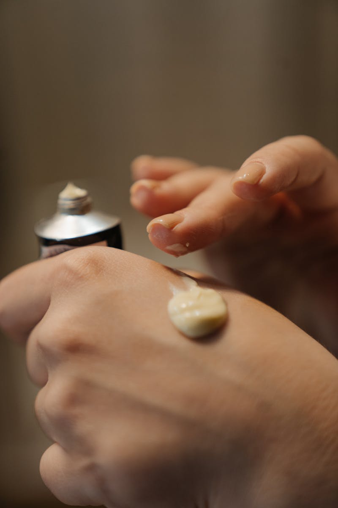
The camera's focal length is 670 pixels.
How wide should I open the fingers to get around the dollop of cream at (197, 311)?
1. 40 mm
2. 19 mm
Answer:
2
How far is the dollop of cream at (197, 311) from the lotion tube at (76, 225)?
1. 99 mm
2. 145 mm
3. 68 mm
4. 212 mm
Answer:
3
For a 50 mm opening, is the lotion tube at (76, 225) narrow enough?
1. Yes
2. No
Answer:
1
